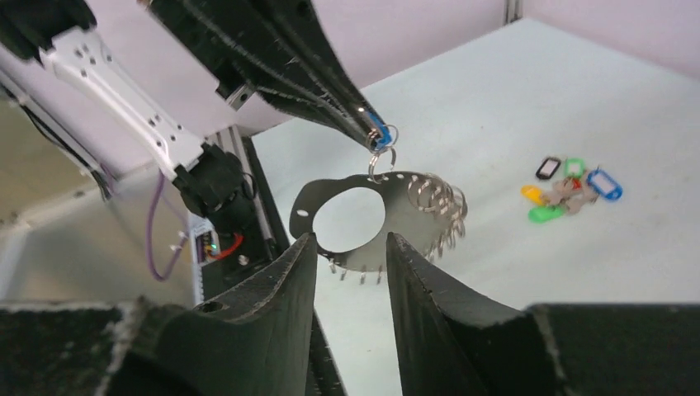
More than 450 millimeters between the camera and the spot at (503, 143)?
Yes.
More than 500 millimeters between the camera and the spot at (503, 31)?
Yes.
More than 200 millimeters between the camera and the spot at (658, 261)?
Yes.
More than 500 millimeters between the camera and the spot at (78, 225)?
Yes.
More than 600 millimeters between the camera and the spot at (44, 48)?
No.
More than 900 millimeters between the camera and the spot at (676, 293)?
No.
